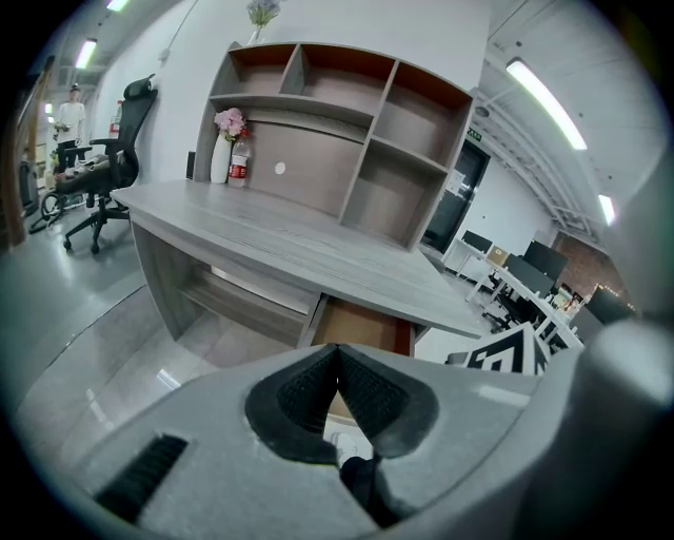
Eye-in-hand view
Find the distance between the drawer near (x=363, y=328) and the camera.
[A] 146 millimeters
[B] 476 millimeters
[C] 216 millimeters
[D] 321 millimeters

D

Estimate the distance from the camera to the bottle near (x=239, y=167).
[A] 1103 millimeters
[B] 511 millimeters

B

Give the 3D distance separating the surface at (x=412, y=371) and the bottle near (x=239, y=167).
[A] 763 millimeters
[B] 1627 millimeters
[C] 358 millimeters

A

